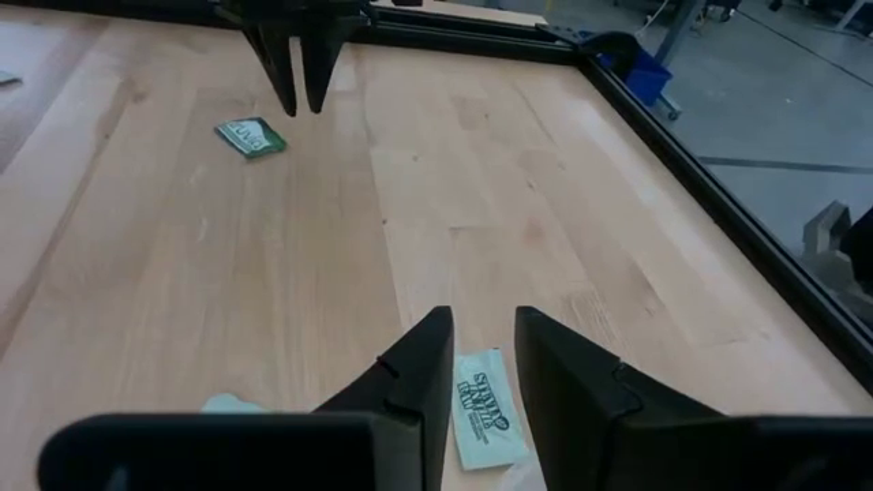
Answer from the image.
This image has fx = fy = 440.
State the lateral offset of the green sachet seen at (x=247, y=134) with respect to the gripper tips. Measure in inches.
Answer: 6.6 in left
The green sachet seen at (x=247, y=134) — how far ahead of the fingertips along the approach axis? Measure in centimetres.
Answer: 26.6 cm
